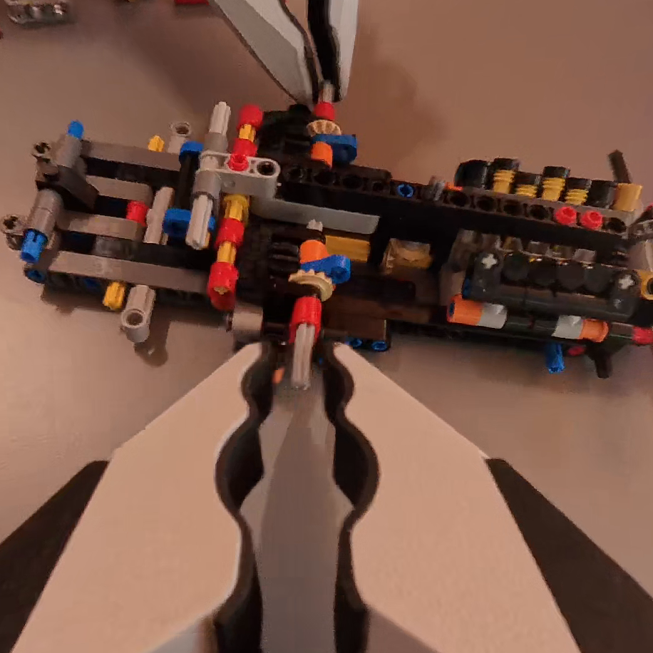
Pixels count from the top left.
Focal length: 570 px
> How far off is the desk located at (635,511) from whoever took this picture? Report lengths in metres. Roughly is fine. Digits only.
0.17
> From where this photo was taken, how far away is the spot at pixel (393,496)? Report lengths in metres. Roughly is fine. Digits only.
0.08
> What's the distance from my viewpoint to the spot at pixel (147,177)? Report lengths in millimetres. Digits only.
195
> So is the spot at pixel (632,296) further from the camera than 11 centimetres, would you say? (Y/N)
Y.
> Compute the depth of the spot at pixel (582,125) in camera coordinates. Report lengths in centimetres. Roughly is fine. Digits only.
26
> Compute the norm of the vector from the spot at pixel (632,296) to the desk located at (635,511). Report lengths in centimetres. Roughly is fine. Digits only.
6
